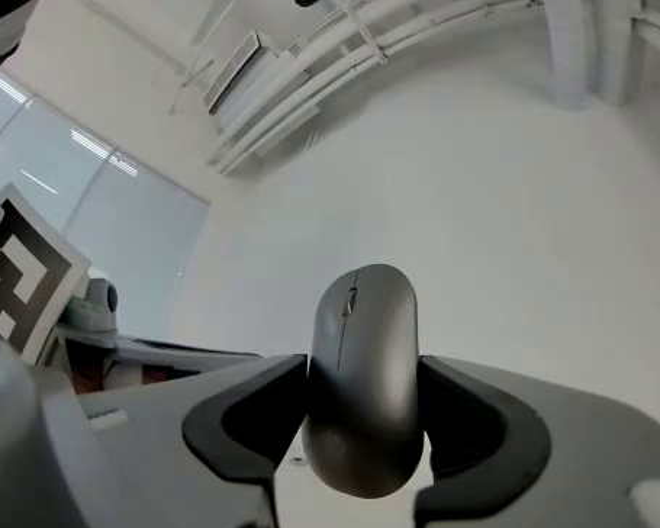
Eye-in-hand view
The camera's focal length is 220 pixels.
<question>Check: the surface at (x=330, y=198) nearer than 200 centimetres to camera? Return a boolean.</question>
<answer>true</answer>
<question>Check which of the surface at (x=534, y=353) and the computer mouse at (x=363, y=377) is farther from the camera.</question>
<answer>surface at (x=534, y=353)</answer>
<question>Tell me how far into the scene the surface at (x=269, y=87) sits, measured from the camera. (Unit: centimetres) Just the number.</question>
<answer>134.3</answer>
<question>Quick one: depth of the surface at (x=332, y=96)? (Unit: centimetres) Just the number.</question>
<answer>173.0</answer>
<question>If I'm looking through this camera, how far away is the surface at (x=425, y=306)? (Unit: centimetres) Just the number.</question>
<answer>65.0</answer>
